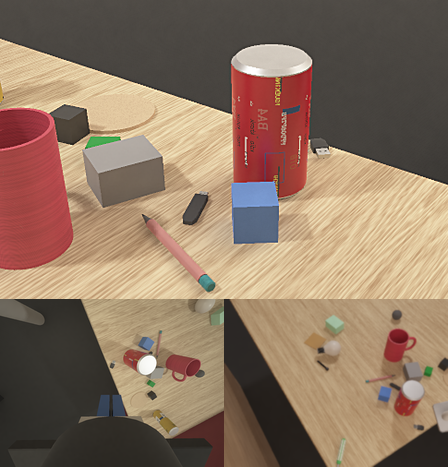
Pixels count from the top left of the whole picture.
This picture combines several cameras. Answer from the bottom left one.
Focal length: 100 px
- What's the depth to the cube located at (x=146, y=343) in cm? Digits only.
= 36.7
- Depth-wise, which is further back, the coaster located at (x=139, y=399) or the block located at (x=156, y=373)?
= coaster
- What's the depth of the spot at pixel (x=200, y=301) in this frame in cm? Digits only.
= 36.0
- The spot at pixel (x=222, y=333): less than 40 cm from camera?
= nope
- What's the depth of the pen located at (x=159, y=343) in this frame in cm? Digits only.
= 41.0
- Please compute the straight-line distance between the can located at (x=140, y=361) and the cube located at (x=146, y=343). Measure in cm. Digits only.
= 11.7
- camera to the spot at pixel (x=51, y=397) distance pls
Measure in cm. Digits only.
= 112.8
